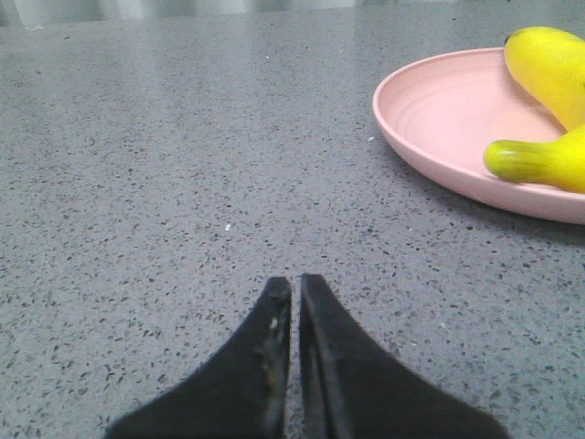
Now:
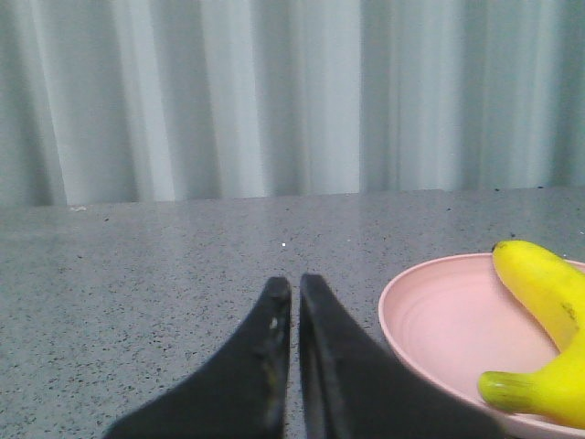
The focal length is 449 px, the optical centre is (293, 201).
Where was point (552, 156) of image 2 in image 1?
out of view
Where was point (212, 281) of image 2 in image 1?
[189, 91]
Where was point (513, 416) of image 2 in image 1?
[520, 186]
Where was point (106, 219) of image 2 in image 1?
[67, 37]
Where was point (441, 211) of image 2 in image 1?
[445, 21]
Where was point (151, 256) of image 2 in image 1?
[119, 70]
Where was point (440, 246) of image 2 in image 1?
[442, 53]
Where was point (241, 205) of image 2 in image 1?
[220, 21]
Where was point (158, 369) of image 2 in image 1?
[133, 169]
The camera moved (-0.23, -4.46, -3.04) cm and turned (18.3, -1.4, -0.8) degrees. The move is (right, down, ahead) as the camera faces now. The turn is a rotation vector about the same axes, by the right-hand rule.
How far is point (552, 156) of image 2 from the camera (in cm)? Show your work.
Match in image 1: out of view, so can't triangulate
Estimated depth ≈ 67.5 cm
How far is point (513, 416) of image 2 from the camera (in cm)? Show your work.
Match in image 1: (520, 186)
Lens distortion: small
With the camera's turn undone = (520, 186) rotated by (-18.3, 1.4, 0.8) degrees = (543, 337)
Parallax in y = 337 - 416 = -79 px
Pixels from centre = 337 - 201 = 136 px
Depth = (focal length * move down - pixels from centre * move ahead) / parallax = (449 * (-4.46) - 136 * (-3.04)) / (-79) = (-2002.54 - (-413.44)) / (-79) = -1589.1 / (-79) = 20.1 cm
